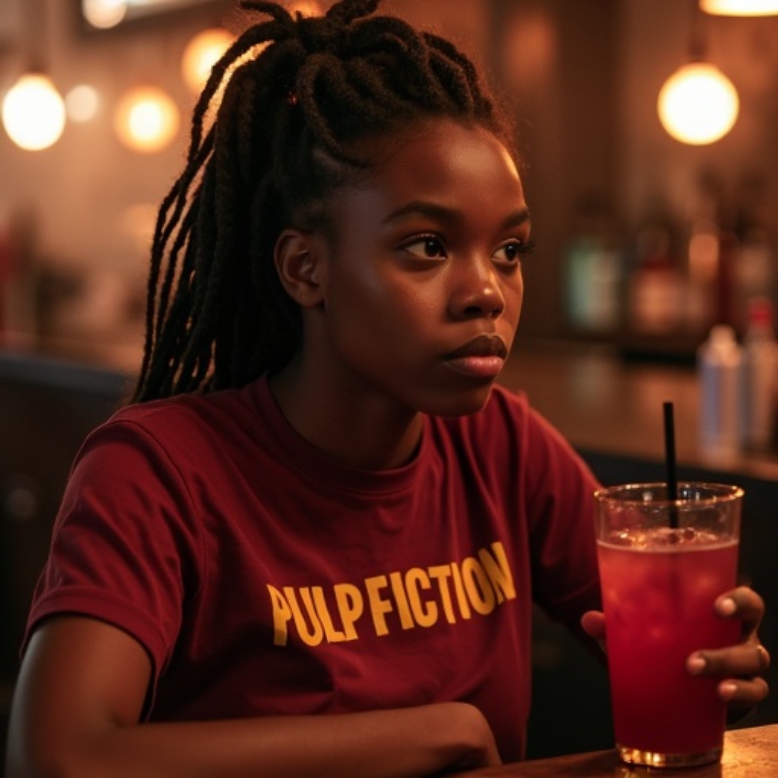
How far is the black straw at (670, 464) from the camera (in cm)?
118.4
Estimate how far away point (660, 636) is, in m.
1.119
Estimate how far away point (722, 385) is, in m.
2.713
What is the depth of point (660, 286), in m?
4.129
